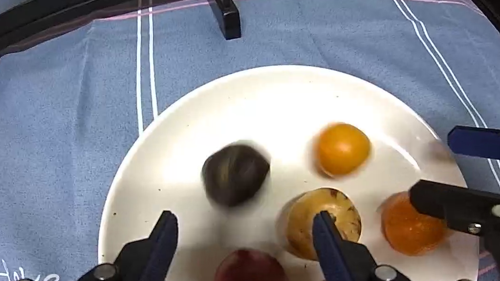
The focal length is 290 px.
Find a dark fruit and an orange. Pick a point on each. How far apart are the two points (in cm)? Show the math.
Dark fruit: at (235, 174), depth ≈ 16.3 cm
Orange: at (343, 149), depth ≈ 18.1 cm
Offset in the image plane ≈ 7.0 cm
Depth offset = 18.1 - 16.3 = 1.8 cm
Total distance = sqrt(offset in the image plane^2 + depth offset^2) = sqrt(7.0^2 + 1.8^2) = 7.2 cm
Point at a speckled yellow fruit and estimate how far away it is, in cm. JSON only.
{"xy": [303, 221], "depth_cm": 16.0}
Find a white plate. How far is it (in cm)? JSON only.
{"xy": [268, 91], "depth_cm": 21.4}
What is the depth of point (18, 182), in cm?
19.2
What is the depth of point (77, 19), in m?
0.29
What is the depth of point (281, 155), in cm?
20.9
